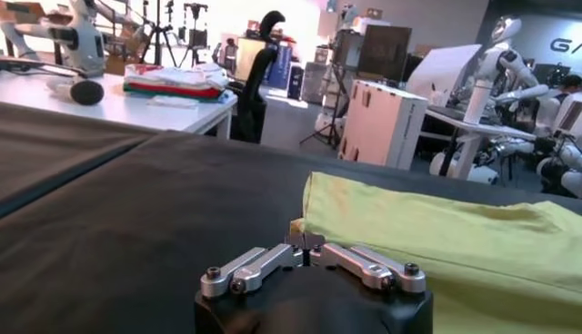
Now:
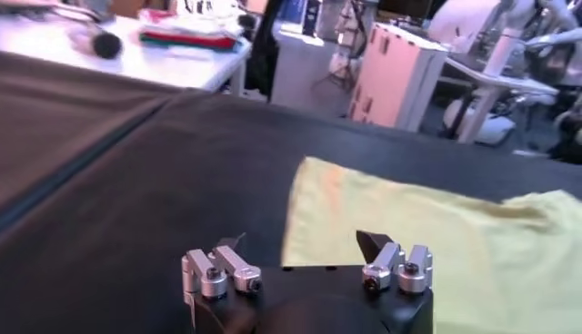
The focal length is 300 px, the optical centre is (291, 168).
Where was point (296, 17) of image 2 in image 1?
[281, 83]
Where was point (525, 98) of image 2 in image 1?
[504, 147]
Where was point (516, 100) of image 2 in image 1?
[496, 149]
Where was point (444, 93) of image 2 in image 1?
[426, 148]
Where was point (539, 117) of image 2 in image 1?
[519, 168]
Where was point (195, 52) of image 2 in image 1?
[179, 101]
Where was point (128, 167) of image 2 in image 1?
[85, 203]
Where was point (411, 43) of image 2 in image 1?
[392, 94]
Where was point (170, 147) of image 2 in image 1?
[140, 183]
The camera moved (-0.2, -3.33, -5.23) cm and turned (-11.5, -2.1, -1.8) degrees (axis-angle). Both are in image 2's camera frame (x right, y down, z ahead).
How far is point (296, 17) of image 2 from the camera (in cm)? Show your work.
Same point in image 1: (281, 83)
Lens distortion: small
Corrected for the turn = (281, 83) rotated by (11.5, 2.1, 1.8) degrees = (296, 13)
Parallax in y = 13 - 17 = -4 px, too small to triangulate
Depth by eye ≈ 646.4 cm
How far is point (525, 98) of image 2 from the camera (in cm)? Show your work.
Same point in image 1: (504, 147)
Lens distortion: small
Corrected for the turn = (504, 147) rotated by (11.5, 2.1, 1.8) degrees = (530, 91)
Parallax in y = 91 - 98 = -7 px, too small to triangulate
Depth by eye ≈ 197.6 cm
